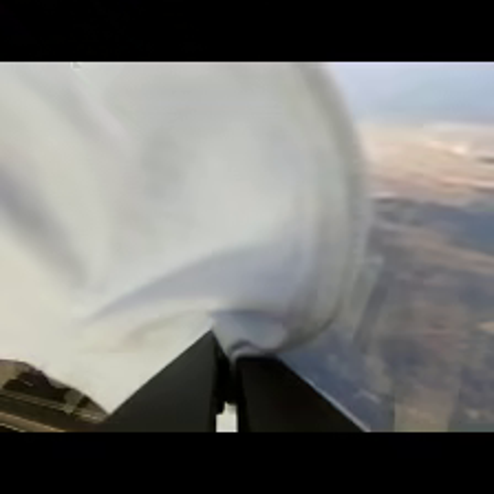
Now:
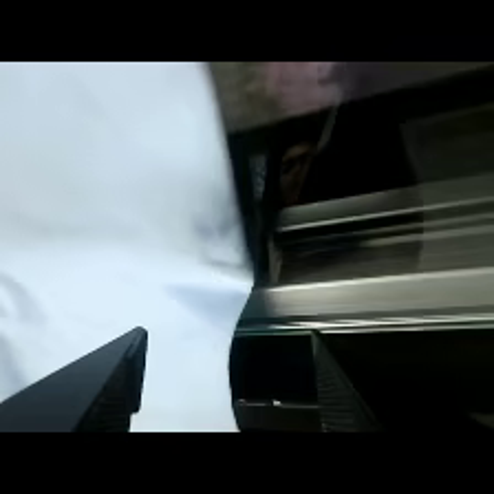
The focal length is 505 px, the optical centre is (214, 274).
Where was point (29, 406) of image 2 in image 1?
on the gripper
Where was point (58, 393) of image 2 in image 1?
on the gripper
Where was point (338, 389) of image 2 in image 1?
on the gripper
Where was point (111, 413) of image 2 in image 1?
on the gripper
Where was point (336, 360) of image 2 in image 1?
on the gripper
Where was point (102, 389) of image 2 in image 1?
on the gripper
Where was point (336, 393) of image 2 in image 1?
on the gripper
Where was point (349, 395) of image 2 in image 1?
on the gripper
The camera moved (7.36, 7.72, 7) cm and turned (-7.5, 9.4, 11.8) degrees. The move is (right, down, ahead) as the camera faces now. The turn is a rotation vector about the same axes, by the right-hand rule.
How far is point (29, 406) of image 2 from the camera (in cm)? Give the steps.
Same point in image 1: it moves with the camera, so can't triangulate
Depth by eye ≈ 12.8 cm
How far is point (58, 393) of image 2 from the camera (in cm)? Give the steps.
Same point in image 1: it moves with the camera, so can't triangulate
Depth by eye ≈ 13.4 cm
